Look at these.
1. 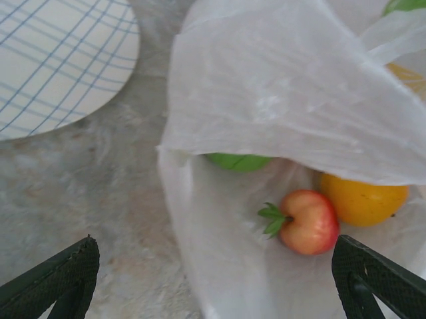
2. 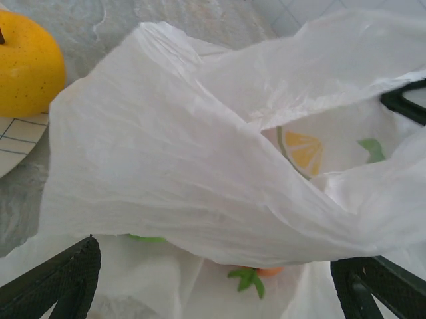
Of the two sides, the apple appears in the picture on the left.
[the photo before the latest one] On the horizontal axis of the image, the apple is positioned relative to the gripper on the right.
